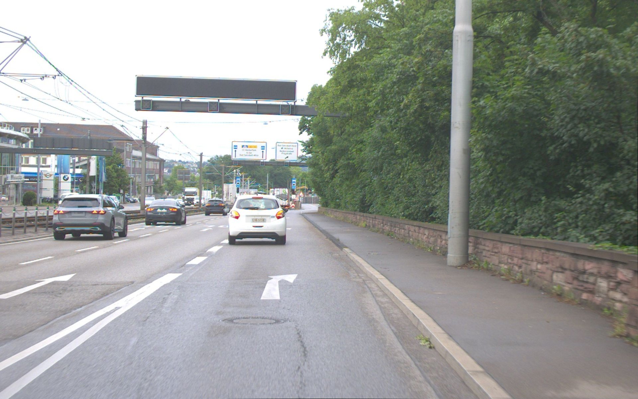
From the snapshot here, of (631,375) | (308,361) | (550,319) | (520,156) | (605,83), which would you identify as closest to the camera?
(631,375)

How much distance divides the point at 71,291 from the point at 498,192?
10725 mm

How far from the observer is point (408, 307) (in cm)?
1370

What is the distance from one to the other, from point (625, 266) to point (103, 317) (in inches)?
227

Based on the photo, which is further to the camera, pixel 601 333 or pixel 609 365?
pixel 601 333

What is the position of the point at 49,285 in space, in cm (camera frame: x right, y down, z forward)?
(-392, 131, 1668)

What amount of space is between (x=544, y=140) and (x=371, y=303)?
21.6 ft

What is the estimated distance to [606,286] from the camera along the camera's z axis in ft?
42.5

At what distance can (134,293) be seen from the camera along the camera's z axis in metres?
15.8

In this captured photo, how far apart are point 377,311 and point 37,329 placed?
13.8ft

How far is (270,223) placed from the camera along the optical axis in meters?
32.1

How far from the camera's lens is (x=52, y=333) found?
11.2 metres

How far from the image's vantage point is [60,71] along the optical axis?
4473cm

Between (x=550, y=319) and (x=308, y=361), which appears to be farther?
(x=550, y=319)

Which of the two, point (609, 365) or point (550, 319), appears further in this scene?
point (550, 319)

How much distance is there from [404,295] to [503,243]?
16.5ft

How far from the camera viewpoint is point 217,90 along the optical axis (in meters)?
53.7

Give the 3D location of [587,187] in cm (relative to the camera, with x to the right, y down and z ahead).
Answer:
(481, -14, 2024)

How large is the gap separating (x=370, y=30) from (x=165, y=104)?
15598mm

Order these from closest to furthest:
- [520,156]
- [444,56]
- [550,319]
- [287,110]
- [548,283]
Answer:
1. [550,319]
2. [548,283]
3. [520,156]
4. [444,56]
5. [287,110]

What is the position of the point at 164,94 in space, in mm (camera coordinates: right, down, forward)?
(-7144, -4709, 53499)

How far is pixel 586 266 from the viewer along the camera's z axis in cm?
1371

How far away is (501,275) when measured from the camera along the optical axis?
18572 millimetres
